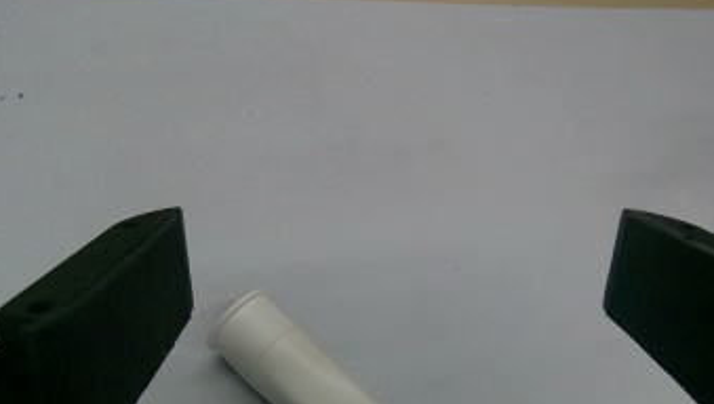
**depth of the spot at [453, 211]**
I'd say 229 mm.

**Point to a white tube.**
[323, 390]

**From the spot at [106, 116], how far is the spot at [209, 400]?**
About 151 mm apart.

